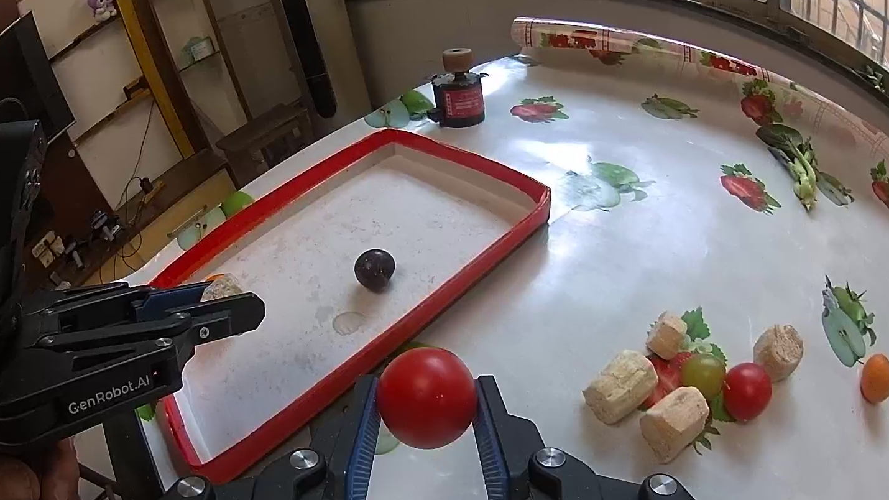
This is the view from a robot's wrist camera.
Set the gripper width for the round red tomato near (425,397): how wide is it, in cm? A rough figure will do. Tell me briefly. It's about 3 centimeters across.
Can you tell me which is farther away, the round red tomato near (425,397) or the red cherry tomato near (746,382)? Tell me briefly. Looks like the red cherry tomato.
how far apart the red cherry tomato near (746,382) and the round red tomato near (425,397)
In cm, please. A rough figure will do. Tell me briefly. Roughly 18 centimeters.
